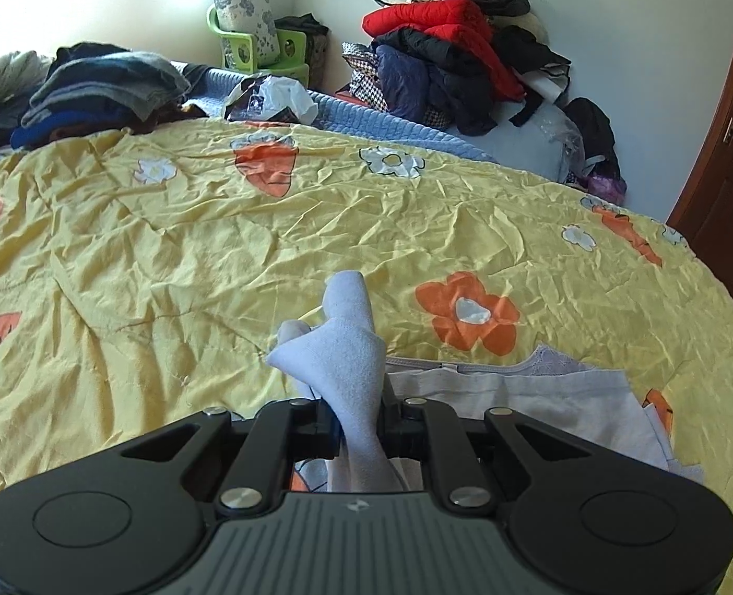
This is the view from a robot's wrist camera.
Input: Find which of pixel (600,291) and pixel (640,151) lies farther from the camera.
Output: The farther one is pixel (640,151).
Input: What's the camera depth reading for pixel (133,165)?
Output: The depth is 0.412 metres.
Input: Next: pixel (212,308) or pixel (532,104), which is closer to the camera?
Output: Pixel (212,308), by the look of it.
Input: What's the distance from my viewpoint to pixel (623,539)?
Output: Somewhere near 0.041 metres.
Input: Find the depth of pixel (374,137).
Output: 0.680 metres.
Input: Kindly provide the distance between pixel (532,104) and pixel (133,165).
Output: About 1.505 metres, straight-line.
Input: Give me the direct distance from pixel (640,151) to pixel (623,539).
Output: About 2.102 metres apart.
